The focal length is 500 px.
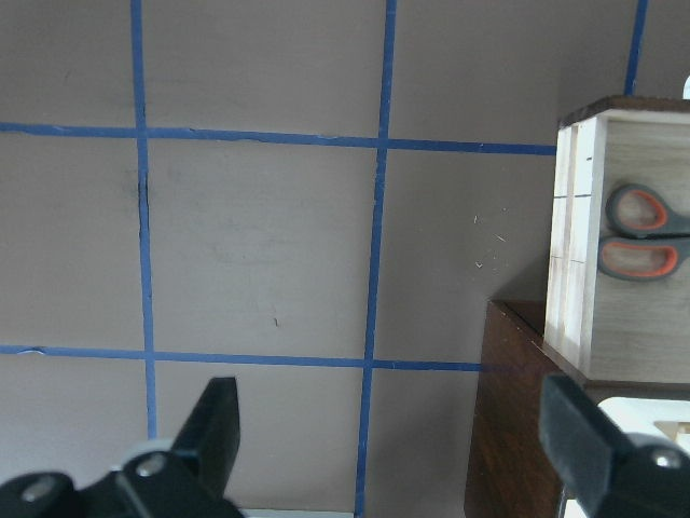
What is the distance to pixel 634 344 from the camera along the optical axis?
425 millimetres

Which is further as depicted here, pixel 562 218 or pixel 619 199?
pixel 562 218

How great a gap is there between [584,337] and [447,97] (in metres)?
0.27

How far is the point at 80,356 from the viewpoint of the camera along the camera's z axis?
536mm

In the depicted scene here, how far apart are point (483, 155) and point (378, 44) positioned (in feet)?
0.50

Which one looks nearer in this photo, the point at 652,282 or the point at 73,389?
the point at 652,282

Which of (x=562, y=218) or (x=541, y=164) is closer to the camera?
(x=562, y=218)

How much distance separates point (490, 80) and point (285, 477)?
480 millimetres

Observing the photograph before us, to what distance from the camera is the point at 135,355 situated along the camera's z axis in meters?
0.54

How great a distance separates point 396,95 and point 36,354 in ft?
1.54

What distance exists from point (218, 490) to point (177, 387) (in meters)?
0.47

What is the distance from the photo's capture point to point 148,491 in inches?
3.46

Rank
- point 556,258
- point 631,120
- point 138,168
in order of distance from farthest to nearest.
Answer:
point 138,168, point 556,258, point 631,120

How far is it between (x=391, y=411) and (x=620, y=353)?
0.24 m

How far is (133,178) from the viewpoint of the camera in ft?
1.68

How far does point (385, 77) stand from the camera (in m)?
0.50

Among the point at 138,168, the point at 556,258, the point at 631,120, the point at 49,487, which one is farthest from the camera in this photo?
the point at 138,168

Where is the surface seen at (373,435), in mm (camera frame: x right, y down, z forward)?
(27, 198, 555)

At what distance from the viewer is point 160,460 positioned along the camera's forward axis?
0.316ft

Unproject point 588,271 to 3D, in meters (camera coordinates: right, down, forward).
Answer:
(0.192, 0.011, 0.402)

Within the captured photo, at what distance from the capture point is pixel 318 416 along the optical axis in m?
0.55

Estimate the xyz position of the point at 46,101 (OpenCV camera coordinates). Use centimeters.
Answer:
(-30.6, -15.8, 50.3)

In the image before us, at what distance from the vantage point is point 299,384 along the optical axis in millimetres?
545
